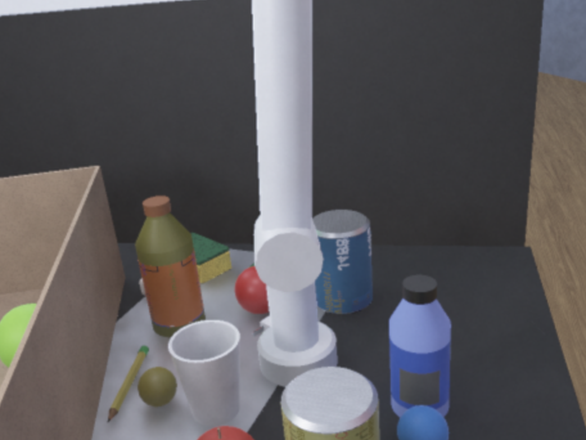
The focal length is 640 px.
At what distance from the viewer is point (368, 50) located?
93.5 centimetres

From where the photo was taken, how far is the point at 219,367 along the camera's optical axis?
0.58 meters

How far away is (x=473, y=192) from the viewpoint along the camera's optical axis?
1.00 m

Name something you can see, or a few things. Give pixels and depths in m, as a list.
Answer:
- cup [208,376]: 0.584 m
- bottle [168,269]: 0.724 m

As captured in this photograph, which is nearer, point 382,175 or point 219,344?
point 219,344

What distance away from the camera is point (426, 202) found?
1019mm

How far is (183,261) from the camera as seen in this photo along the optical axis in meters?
0.73

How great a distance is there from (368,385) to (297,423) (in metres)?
0.07

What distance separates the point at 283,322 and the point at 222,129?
0.47m

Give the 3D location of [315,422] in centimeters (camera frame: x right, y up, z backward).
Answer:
(1.6, -14.6, -45.9)

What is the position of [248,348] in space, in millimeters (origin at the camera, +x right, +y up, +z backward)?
(-51, -147, -731)

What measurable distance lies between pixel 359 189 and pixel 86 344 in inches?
20.75

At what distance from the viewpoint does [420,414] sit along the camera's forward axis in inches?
21.69

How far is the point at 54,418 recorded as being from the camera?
0.51 m

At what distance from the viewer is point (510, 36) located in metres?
0.89

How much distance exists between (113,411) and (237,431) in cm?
17.0
